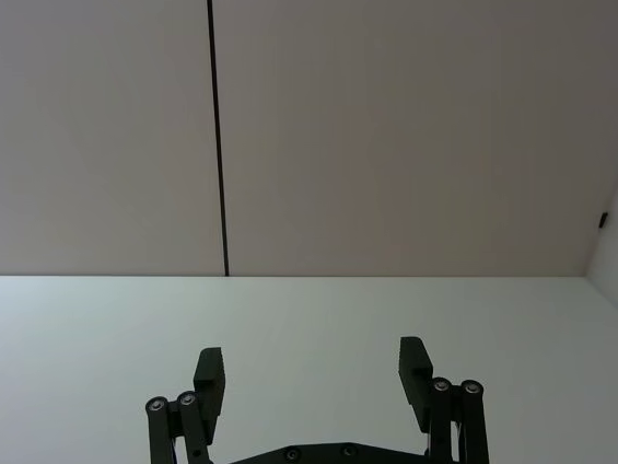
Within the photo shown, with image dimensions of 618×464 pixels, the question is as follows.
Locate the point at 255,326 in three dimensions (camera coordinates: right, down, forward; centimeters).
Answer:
(-5.0, 8.8, 40.3)

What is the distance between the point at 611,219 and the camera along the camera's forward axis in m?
0.44

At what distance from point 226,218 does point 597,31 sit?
0.37 m

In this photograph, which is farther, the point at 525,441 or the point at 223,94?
the point at 223,94

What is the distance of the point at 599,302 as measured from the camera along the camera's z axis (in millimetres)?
448

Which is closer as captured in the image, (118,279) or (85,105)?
(85,105)

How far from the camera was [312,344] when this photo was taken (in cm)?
38.6

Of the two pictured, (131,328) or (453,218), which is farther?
(453,218)

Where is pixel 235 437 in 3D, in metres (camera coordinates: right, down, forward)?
(-0.053, 0.148, 0.309)

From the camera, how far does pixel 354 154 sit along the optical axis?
16.06 inches

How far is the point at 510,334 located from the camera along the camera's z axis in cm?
40.3

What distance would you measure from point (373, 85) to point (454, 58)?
7.1cm

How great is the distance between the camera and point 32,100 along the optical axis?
14.88 inches

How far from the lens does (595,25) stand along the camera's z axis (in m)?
0.35

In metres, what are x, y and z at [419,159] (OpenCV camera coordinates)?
(0.105, -0.069, 0.411)

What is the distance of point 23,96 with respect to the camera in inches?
14.82

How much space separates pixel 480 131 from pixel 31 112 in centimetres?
41.2

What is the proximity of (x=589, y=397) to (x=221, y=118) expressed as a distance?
1.265ft

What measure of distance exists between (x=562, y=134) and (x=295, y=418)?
0.34 metres

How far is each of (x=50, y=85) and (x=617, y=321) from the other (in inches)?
22.68

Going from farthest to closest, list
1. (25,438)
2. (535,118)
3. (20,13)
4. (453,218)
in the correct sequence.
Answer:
(453,218) > (535,118) > (20,13) > (25,438)

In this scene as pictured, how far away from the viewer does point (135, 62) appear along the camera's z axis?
36.4cm

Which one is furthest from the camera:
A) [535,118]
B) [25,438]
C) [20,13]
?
[535,118]
